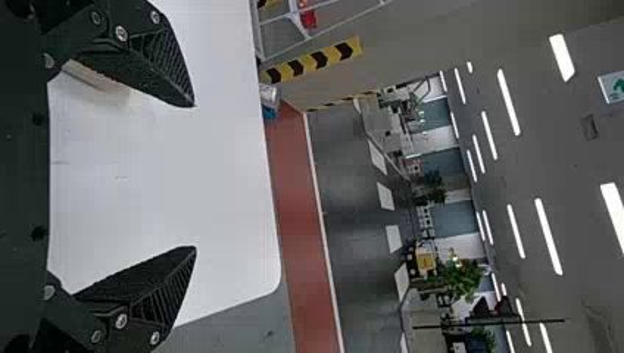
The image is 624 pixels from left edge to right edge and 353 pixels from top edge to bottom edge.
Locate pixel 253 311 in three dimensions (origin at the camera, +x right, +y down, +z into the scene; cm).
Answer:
(-34.5, 74.5, 174.3)

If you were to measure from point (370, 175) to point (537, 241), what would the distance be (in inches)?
133.00

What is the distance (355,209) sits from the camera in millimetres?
4469

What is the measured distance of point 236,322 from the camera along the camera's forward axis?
157.5cm

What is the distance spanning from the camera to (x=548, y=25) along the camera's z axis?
2.280 meters

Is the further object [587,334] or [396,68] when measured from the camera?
[587,334]

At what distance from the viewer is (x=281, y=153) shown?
265.0 cm

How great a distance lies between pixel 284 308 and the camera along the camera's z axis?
2062 millimetres

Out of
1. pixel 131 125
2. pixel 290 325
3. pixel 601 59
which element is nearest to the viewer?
pixel 131 125

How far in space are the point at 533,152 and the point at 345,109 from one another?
122.73 inches

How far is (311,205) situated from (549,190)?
13.166ft

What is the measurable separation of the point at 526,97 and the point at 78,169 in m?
5.915

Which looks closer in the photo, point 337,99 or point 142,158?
point 142,158

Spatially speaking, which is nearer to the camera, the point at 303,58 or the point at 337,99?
the point at 303,58

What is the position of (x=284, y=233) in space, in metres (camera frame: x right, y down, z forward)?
(-0.235, 0.426, 2.346)

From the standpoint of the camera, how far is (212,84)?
439 millimetres

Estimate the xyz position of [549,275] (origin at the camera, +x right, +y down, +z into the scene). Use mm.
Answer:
(4159, 1800, 5653)

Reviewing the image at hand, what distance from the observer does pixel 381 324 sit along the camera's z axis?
4400 millimetres

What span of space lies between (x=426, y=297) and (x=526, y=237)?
118.91 inches

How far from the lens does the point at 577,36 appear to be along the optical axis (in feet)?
10.162

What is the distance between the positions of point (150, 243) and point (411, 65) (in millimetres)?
2578

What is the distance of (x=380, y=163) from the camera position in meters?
7.669

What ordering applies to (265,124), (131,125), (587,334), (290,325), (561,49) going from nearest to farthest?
(131,125) < (290,325) < (265,124) < (561,49) < (587,334)
